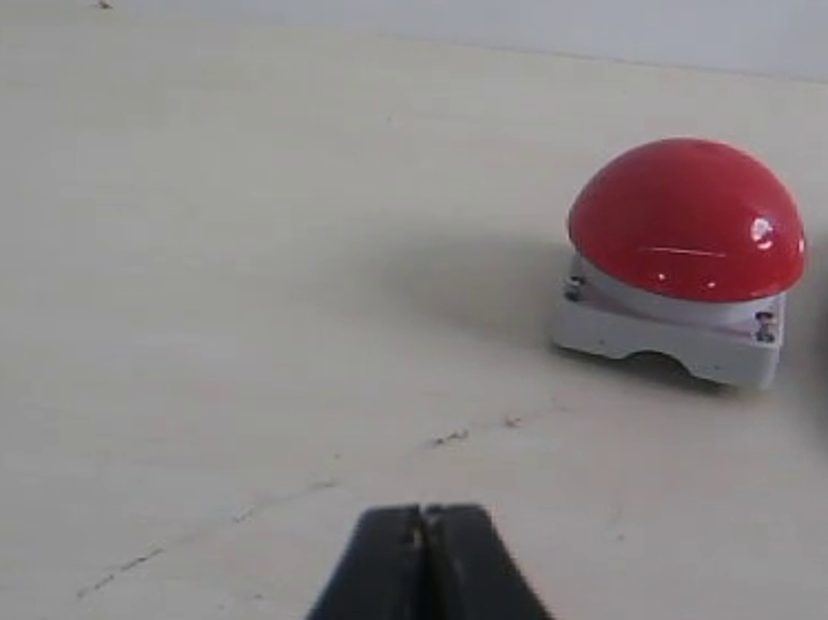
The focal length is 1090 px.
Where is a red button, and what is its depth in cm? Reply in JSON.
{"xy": [687, 218], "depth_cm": 34.6}
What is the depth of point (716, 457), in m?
0.381
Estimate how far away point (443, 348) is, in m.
0.418
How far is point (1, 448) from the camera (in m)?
0.358
